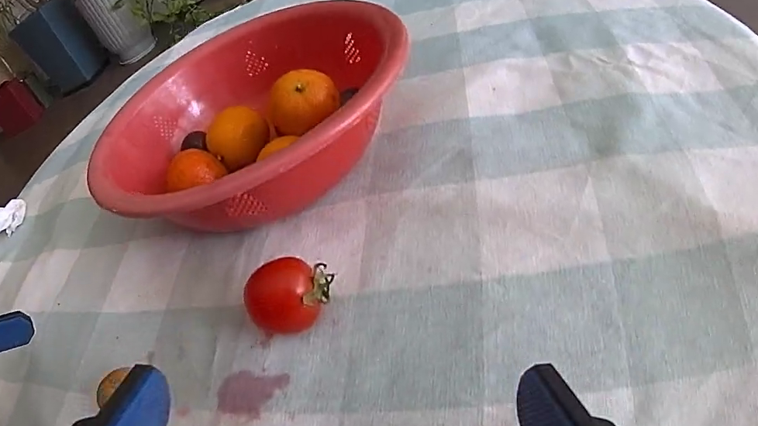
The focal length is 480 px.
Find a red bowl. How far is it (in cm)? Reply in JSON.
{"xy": [359, 42], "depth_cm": 27.3}
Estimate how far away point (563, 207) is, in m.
0.19
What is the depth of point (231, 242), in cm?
25.1
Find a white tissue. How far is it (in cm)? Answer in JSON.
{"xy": [5, 217], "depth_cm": 36.5}
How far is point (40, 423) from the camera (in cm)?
21.6
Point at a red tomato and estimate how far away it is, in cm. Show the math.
Pixel: (285, 294)
Opposite edges: (245, 285), (323, 305)
Apparent span = √((323 − 245)² + (305 − 285)²) = 81 px
True span ≈ 3.3 cm
Distance = focal length × true span ÷ apparent span = 480 × 3.3 ÷ 81 = 19.6 cm
